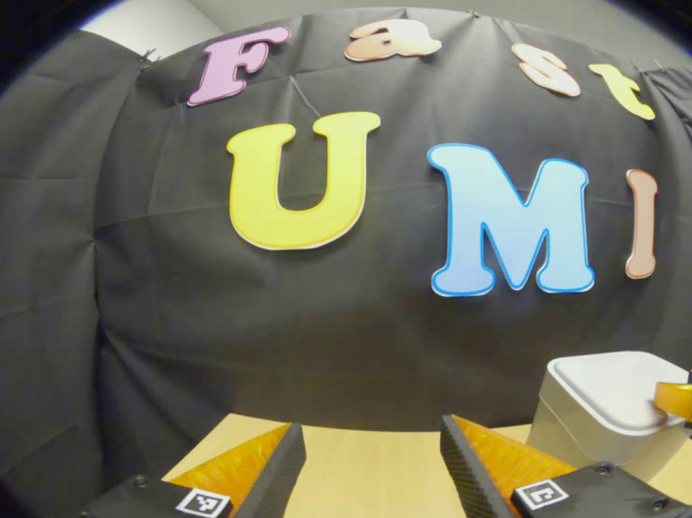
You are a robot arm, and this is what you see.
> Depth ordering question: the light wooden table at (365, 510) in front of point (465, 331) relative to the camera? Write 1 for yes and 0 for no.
1
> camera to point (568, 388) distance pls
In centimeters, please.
24.6 centimeters
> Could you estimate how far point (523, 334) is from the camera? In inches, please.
20.6 inches
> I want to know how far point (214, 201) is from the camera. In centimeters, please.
63.2 centimeters
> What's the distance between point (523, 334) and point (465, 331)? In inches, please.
5.4 inches
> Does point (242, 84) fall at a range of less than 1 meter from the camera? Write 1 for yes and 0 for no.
1
